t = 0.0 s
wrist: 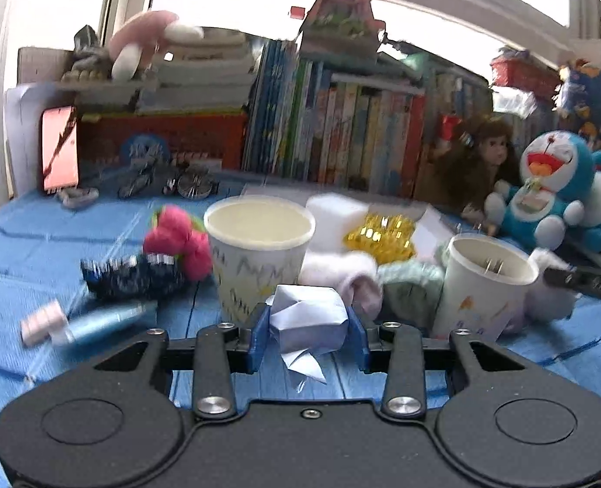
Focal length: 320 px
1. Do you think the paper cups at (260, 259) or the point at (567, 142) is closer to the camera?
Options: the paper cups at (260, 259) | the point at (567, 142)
the paper cups at (260, 259)
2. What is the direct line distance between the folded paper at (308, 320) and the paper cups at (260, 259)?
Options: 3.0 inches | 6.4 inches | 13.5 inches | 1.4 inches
3.0 inches
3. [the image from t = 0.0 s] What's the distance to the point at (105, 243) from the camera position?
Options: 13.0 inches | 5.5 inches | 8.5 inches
13.0 inches
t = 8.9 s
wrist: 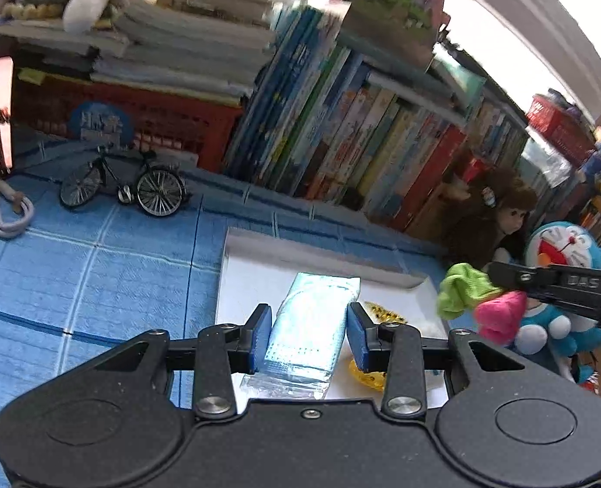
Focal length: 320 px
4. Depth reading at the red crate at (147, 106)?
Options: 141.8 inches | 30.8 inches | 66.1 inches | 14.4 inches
14.4 inches
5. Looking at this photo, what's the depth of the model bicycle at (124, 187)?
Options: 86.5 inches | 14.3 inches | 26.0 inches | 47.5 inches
14.3 inches
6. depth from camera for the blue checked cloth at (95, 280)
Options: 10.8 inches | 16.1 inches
10.8 inches
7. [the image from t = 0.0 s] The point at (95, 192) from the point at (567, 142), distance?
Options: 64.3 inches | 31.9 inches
31.9 inches
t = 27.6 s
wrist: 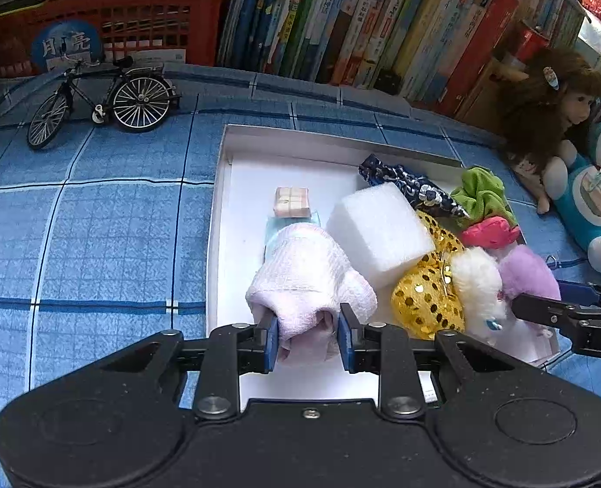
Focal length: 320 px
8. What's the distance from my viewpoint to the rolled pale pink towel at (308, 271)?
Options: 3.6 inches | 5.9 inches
5.9 inches
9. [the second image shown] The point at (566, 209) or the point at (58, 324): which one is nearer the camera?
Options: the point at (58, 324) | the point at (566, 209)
the point at (58, 324)
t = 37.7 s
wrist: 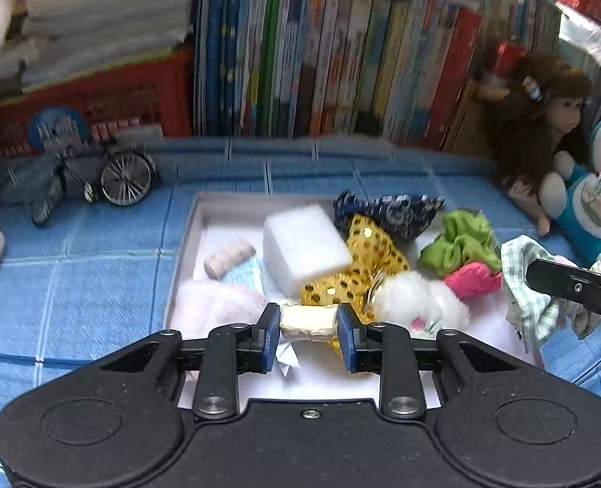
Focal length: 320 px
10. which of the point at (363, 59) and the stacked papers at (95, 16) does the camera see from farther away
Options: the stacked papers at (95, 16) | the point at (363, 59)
the point at (363, 59)
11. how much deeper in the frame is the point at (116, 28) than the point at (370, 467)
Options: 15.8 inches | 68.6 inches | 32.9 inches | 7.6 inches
7.6 inches
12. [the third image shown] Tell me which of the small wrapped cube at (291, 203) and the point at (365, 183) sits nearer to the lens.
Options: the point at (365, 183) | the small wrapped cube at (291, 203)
the small wrapped cube at (291, 203)
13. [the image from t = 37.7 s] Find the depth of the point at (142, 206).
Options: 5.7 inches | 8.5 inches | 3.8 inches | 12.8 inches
12.8 inches
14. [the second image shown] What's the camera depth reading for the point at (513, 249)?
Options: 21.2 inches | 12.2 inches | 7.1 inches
21.2 inches
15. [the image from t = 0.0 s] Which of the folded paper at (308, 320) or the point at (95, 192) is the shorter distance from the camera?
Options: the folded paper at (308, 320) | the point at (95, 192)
the folded paper at (308, 320)
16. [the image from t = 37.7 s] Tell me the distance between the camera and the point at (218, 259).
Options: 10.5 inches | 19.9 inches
10.5 inches
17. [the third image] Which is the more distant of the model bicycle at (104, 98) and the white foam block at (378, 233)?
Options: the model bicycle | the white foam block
the model bicycle
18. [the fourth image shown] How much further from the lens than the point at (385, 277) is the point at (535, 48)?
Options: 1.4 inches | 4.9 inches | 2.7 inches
4.9 inches
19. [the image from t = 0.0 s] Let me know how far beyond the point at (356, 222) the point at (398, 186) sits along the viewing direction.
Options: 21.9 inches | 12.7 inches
12.7 inches
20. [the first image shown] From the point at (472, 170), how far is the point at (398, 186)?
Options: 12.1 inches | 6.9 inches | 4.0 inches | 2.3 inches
6.9 inches
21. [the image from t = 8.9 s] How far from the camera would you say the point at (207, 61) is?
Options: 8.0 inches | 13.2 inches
13.2 inches
